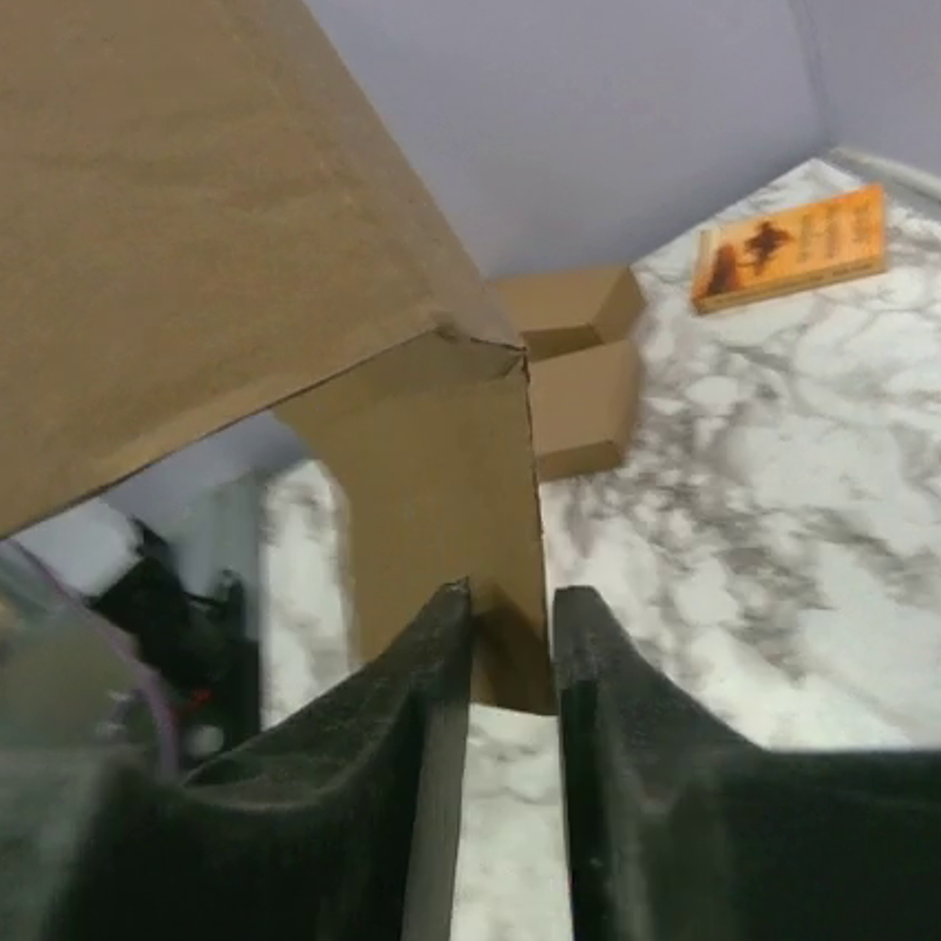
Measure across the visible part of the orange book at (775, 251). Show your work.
Actual span: about 17.2 cm
Edges: (696, 270), (883, 227)
Apparent span = sqrt((883 - 696)^2 + (270 - 227)^2) = 192 px
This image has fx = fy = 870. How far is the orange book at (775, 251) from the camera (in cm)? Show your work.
Depth = focal length * actual span / apparent span = 870 * 17.2 / 192 = 77.9 cm
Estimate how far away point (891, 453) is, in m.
0.607
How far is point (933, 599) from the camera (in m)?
0.518
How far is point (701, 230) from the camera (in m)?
0.925
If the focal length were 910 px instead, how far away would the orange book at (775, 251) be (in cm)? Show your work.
Depth = focal length * actual span / apparent span = 910 * 17.2 / 192 = 81.5 cm
